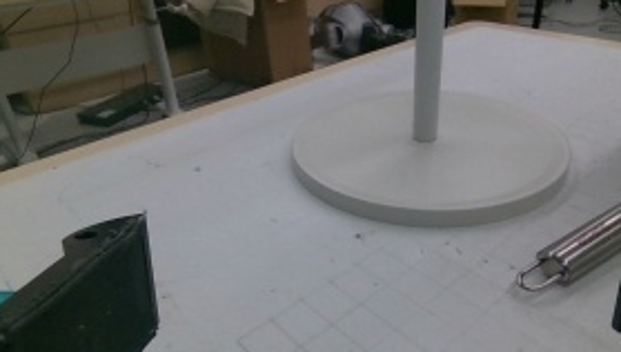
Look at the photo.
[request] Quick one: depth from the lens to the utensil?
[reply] 25.3 cm
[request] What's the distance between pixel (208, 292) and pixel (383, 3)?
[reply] 329.2 cm
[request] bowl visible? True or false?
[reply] False
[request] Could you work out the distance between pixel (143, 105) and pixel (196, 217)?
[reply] 205.6 cm
